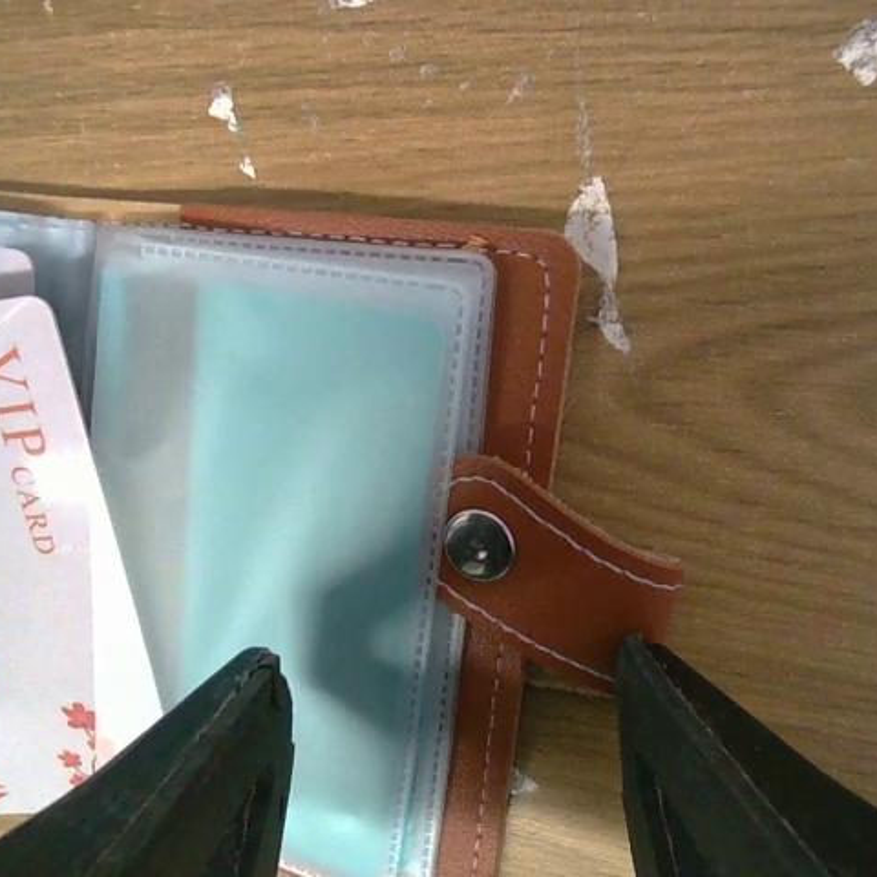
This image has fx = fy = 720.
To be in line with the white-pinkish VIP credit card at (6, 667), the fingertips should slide 71 mm to the left.
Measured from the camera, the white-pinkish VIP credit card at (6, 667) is 113 mm away.
